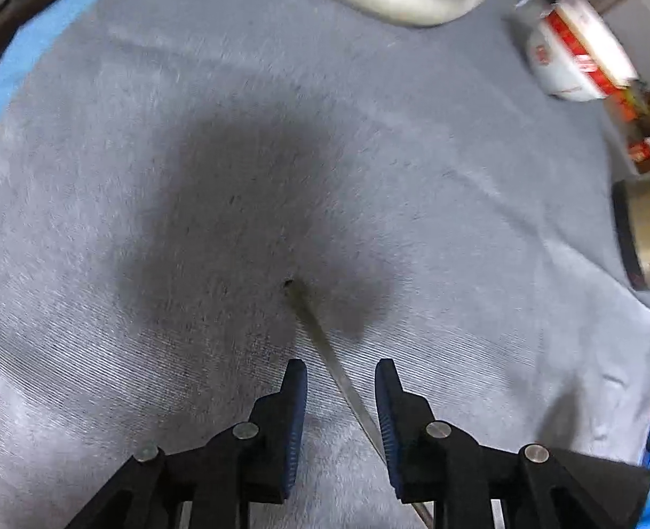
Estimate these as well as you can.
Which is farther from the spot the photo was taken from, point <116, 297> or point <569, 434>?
point <569, 434>

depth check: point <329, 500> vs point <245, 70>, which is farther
point <245, 70>

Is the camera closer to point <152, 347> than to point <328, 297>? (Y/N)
Y

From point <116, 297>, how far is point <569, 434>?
33.0 centimeters

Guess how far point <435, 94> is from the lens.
19.5 centimeters

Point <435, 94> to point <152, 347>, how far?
22.3 centimeters

